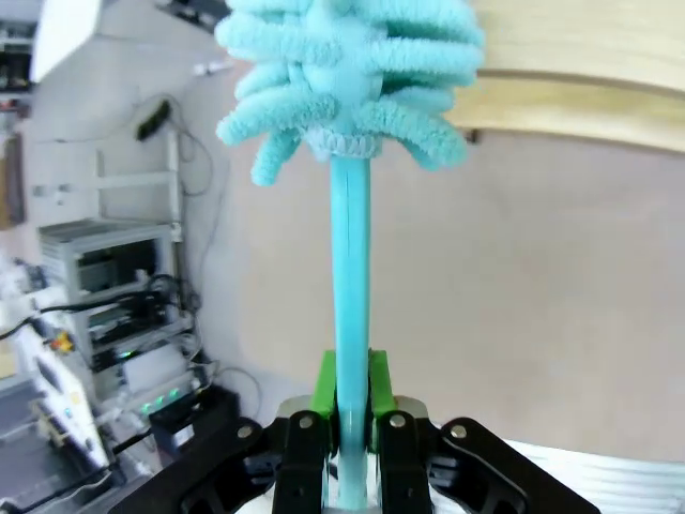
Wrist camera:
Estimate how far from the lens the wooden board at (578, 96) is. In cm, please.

~23.9 cm

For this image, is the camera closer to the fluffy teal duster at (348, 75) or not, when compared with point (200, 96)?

yes

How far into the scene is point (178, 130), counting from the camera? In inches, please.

~74.8 in

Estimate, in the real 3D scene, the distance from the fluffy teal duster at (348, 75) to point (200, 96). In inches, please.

~79.4 in

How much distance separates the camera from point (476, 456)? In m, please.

~0.090 m

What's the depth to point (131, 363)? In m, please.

~1.805 m

